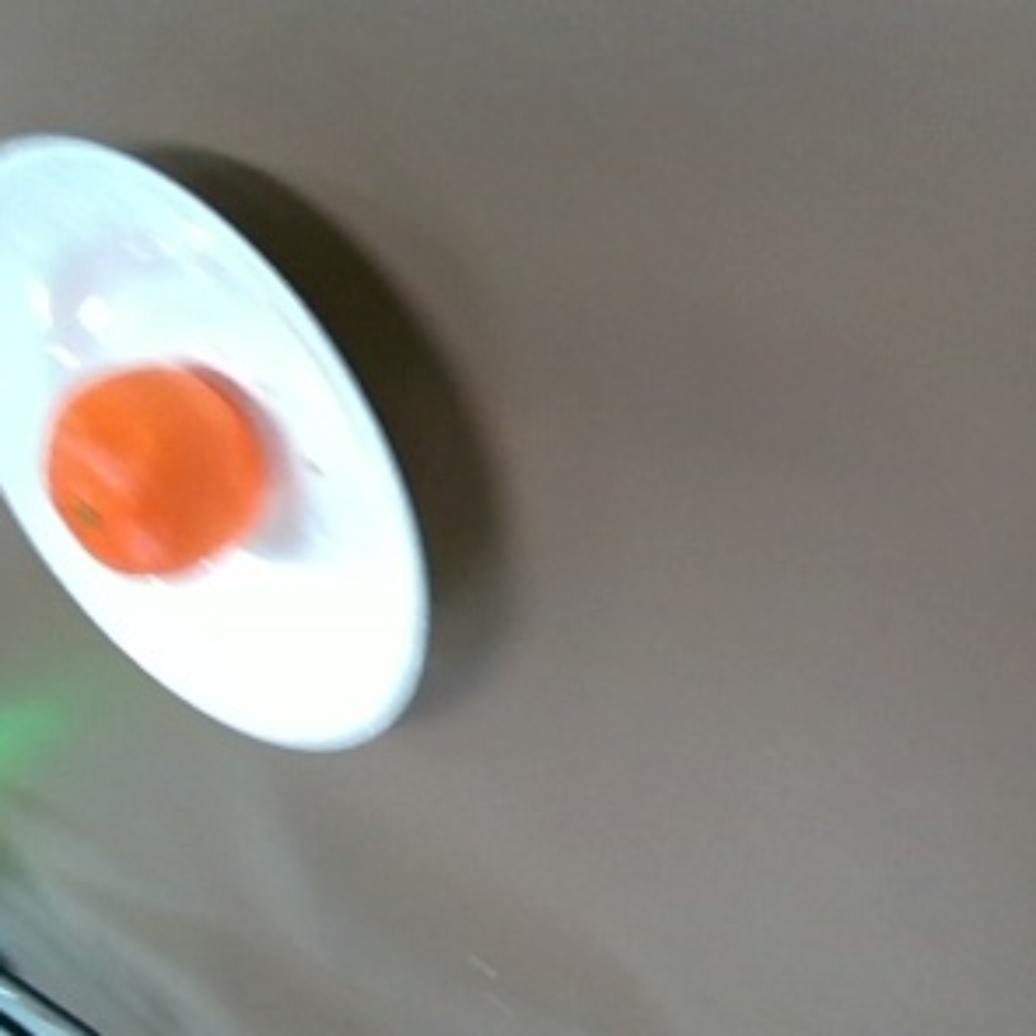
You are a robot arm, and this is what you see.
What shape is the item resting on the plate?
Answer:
Round, like a ball
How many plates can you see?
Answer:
One plate
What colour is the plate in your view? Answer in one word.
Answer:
White
Determine the physical width of the orange near (155,467). Tell me briefly.
Answer:
The orange near (155,467): about 0.073 meters.
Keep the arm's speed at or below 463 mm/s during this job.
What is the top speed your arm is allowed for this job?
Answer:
463 mm/s
